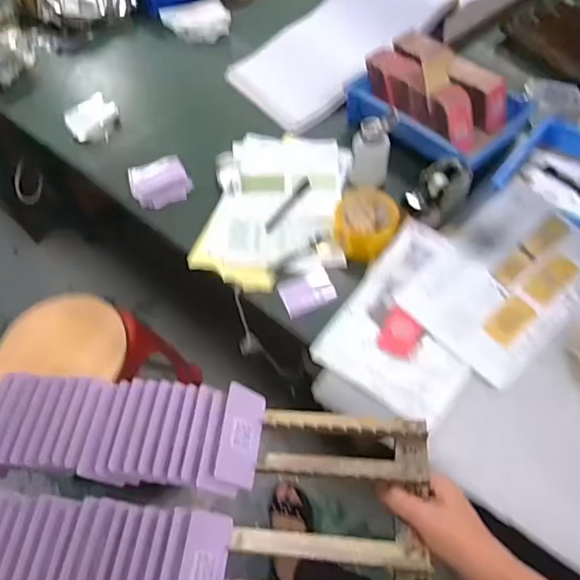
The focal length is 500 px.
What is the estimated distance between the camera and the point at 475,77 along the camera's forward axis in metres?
0.896

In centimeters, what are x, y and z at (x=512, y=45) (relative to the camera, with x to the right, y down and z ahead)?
(49.7, -54.4, 110.8)

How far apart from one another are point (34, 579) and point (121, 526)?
7.5 centimetres

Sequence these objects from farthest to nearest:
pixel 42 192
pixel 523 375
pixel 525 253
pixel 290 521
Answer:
pixel 42 192 → pixel 290 521 → pixel 525 253 → pixel 523 375

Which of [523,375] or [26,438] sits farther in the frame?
[523,375]

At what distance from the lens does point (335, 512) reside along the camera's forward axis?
1304 mm

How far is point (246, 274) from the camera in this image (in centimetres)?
83.2

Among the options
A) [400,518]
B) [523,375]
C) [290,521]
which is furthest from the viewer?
[290,521]

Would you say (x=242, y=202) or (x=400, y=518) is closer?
(x=400, y=518)

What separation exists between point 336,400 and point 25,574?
0.434m

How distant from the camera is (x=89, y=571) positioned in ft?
1.308

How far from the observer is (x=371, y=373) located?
0.741 metres

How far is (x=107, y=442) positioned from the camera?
1.492 ft

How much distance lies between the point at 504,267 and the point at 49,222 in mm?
1490

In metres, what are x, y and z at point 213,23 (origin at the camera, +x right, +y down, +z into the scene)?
(-0.181, -0.630, 1.173)

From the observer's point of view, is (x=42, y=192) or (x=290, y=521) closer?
(x=290, y=521)

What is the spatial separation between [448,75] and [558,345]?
1.732 feet

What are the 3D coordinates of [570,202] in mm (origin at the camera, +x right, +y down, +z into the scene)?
(468, -146, 831)

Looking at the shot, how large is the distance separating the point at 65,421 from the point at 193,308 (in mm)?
1093

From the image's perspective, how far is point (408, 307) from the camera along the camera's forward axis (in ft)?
2.544

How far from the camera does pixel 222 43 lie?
1.177m

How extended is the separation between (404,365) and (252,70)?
2.466ft

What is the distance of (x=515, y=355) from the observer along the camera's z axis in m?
0.732
